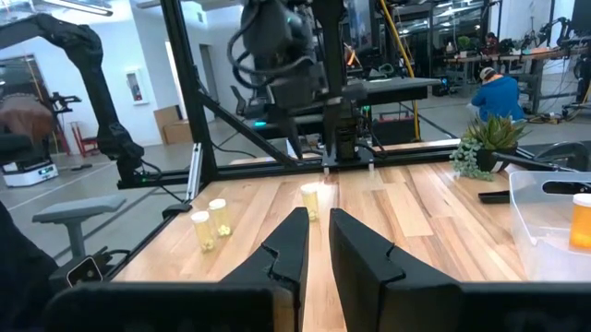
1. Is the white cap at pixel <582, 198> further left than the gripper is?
No.
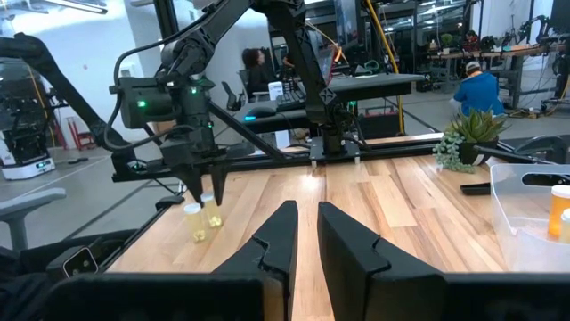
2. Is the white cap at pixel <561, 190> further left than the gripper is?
No.
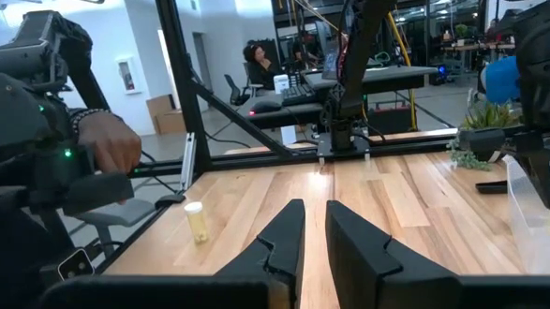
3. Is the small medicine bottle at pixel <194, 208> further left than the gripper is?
Yes.
